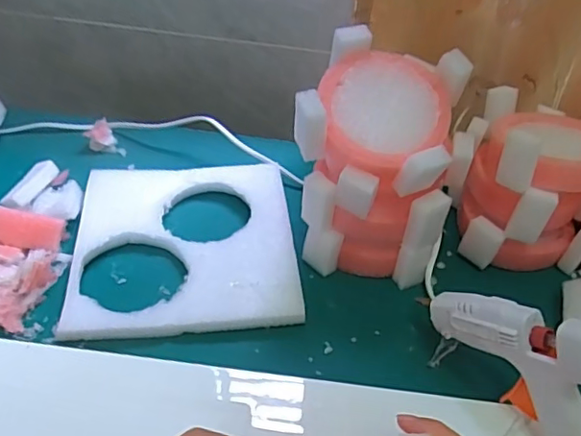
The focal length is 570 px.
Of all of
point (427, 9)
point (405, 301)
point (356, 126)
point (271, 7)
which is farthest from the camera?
point (271, 7)

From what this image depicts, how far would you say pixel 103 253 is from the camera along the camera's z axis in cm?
47.2

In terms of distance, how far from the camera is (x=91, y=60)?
2.392 ft

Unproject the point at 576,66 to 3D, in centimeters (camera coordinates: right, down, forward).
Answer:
(26.5, -14.0, 51.7)

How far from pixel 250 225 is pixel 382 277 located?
0.12m

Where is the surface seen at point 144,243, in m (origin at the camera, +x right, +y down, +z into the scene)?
(-0.122, 0.021, 0.485)

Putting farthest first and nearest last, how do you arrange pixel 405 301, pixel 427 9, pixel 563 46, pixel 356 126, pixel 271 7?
pixel 271 7
pixel 427 9
pixel 563 46
pixel 405 301
pixel 356 126

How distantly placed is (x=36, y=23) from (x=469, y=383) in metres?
0.64

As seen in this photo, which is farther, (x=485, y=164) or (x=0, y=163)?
(x=0, y=163)

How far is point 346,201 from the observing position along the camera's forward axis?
0.42 meters

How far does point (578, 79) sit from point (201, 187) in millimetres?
368

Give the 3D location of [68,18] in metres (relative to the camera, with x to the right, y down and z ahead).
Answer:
(-0.267, -0.240, 0.701)

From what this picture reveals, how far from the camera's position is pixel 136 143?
0.59m

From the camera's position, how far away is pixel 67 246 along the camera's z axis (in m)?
0.48

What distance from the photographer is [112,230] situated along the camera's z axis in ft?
1.59

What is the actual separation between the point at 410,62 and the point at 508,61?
191 mm

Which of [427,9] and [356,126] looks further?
[427,9]

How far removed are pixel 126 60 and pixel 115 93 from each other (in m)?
0.05

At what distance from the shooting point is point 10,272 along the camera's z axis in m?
0.44

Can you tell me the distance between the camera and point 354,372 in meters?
0.42

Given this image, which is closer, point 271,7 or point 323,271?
point 323,271

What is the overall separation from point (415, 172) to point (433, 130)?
4.6 cm

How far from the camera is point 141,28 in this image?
70.2cm
